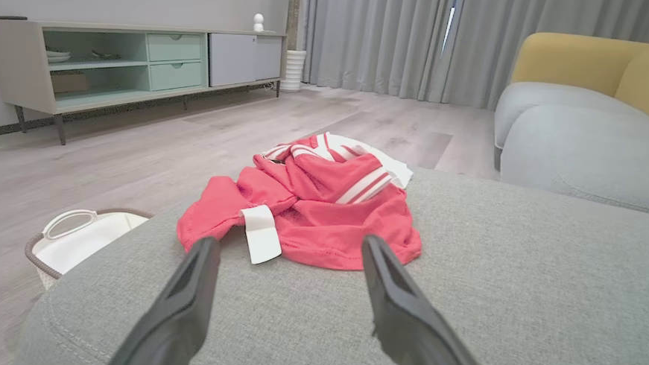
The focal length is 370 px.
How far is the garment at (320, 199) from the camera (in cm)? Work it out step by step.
Real size ≈ 19.0 cm
Opposite edges: (207, 185), (409, 211)
Apparent size = √((409 - 207)² + (211 - 185)²) = 204 px
Depth = focal length · real size / apparent size = 370 · 19.0 / 204 = 34.5 cm
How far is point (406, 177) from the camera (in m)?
0.46
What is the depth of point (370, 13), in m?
3.52
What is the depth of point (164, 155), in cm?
163.0
